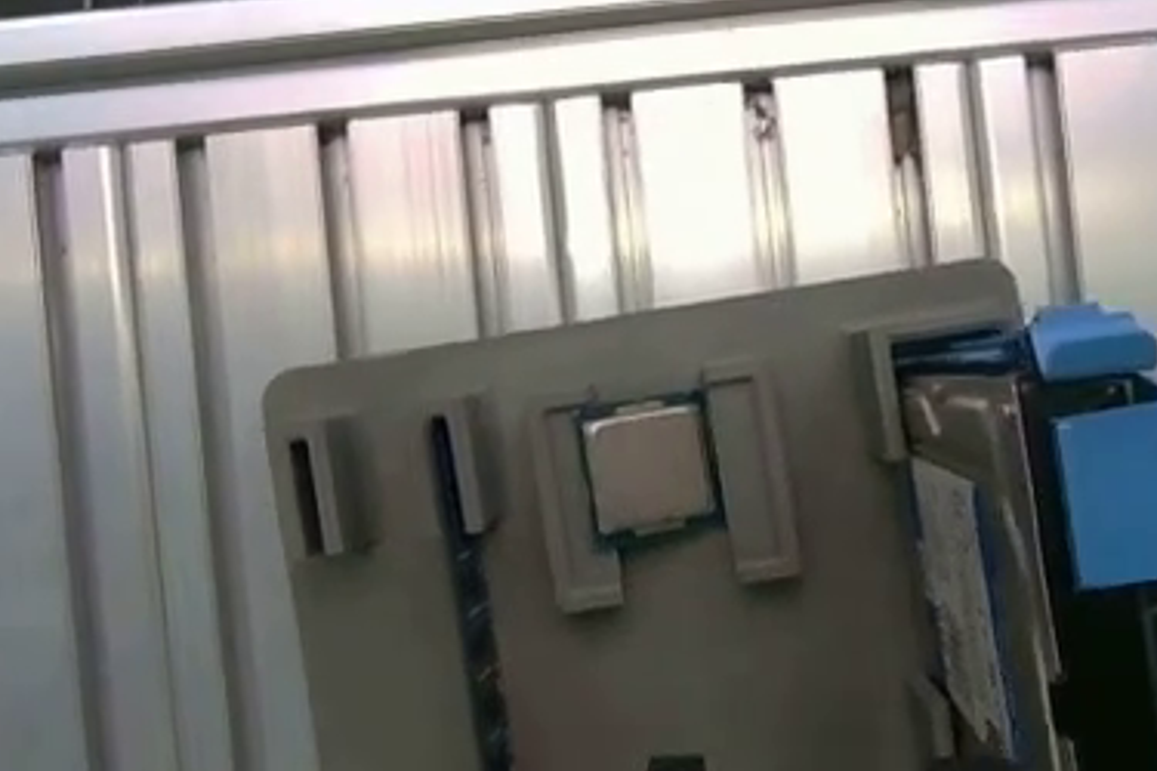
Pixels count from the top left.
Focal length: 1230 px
Question: Before I do anything, I need to know how wide the small square chip is.
Options: 1 centimetre | 3 centimetres | 2 centimetres | 7 centimetres
Answer: 3 centimetres

Question: If you measured straight from the disk seen at (979, 547) to the small square chip seen at (643, 473) with a ruler, what would you get?
Options: 12 centimetres | 19 centimetres
Answer: 12 centimetres

